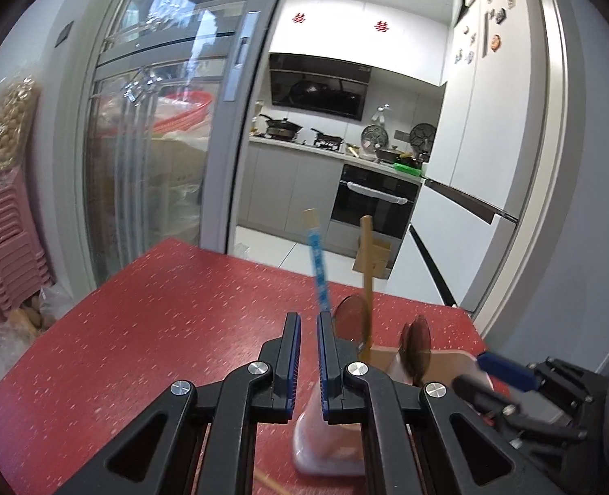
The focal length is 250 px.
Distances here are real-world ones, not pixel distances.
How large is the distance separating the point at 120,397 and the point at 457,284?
0.801 meters

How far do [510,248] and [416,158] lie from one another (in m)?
1.789

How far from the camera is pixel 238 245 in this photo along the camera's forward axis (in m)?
0.929

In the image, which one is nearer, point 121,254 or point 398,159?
point 121,254

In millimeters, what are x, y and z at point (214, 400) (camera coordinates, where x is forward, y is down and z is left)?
(63, 46, 28)

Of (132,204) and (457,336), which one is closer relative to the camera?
(457,336)

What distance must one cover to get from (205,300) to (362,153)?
2.123 meters

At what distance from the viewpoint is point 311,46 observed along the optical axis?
1.558 metres

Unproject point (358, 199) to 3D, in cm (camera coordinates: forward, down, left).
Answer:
(185.1, -36.8, -40.7)

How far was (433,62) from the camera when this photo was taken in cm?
138.3

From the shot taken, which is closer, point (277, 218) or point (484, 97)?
point (484, 97)

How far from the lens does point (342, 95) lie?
198.8 cm

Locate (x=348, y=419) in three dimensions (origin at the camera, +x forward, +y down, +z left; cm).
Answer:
(5.9, 5.0, -1.3)

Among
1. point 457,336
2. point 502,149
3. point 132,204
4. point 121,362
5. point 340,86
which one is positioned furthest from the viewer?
point 340,86

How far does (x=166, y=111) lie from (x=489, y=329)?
3.105ft

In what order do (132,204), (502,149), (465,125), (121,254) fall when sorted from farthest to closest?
(465,125), (121,254), (132,204), (502,149)

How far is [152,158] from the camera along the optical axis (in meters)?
0.571

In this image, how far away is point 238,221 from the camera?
7.080ft

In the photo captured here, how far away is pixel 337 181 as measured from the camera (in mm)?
1842

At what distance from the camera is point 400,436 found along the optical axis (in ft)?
0.141

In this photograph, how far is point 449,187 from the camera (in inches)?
34.54

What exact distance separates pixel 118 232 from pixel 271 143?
1.483 meters

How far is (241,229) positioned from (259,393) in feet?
7.023
